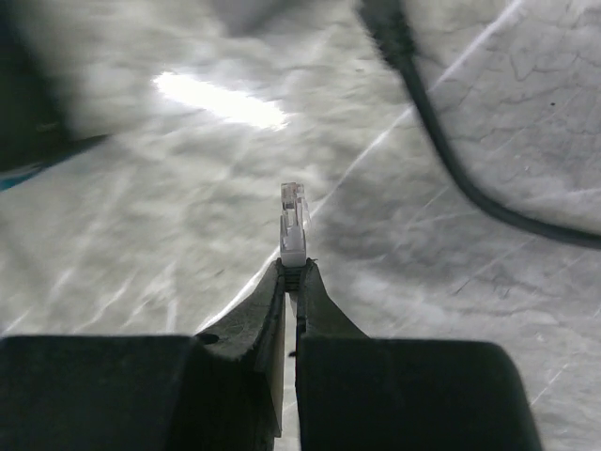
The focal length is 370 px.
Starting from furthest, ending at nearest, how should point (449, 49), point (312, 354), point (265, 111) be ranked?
point (265, 111), point (449, 49), point (312, 354)

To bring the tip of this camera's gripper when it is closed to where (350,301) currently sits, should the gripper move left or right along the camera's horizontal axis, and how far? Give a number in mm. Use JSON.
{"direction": "right", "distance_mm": 27}

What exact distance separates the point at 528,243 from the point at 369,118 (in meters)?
0.085

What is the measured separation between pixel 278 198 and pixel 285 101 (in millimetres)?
42

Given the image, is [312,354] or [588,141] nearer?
[312,354]

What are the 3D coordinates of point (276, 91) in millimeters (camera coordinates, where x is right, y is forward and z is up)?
(-12, 140, 50)

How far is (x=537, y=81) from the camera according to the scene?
12.4 centimetres

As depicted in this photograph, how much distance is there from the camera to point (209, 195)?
168mm

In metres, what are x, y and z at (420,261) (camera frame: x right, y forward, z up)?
(0.051, 0.167, -0.017)

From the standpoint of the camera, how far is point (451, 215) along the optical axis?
15.3cm

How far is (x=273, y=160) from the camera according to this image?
0.154m

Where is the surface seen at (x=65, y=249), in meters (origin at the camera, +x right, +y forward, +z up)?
(-0.133, 0.201, -0.014)

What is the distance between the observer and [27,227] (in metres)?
0.198

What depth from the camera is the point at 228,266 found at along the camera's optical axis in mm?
187

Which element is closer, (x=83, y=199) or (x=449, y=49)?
(x=449, y=49)

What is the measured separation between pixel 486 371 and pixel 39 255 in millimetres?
242

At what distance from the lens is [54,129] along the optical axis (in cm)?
15.7

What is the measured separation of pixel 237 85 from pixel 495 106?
95 mm

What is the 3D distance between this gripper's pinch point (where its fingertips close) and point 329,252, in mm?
28

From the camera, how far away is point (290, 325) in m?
0.083

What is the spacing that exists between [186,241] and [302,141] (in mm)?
80

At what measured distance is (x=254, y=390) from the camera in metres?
0.051

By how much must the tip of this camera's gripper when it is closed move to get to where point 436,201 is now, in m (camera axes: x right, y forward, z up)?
(0.058, 0.002, 0.028)

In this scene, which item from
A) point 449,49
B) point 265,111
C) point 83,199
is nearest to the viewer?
point 449,49

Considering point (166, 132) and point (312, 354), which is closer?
point (312, 354)

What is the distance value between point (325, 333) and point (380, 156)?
0.088m

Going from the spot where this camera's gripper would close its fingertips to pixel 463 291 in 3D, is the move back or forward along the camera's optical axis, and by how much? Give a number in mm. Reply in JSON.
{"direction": "forward", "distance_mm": 22}
